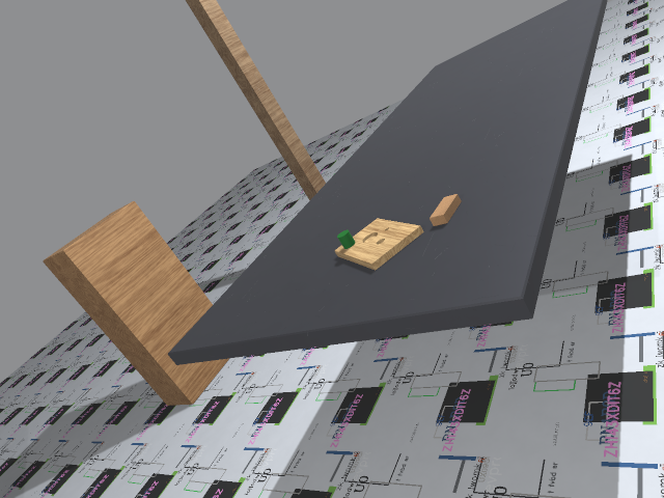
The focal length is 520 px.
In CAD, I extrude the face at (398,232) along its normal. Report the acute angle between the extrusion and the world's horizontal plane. 90°.
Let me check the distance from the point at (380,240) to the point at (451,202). 4.8 in.
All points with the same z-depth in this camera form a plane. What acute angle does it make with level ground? 71°.
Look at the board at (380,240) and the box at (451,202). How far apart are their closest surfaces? 0.6 in.
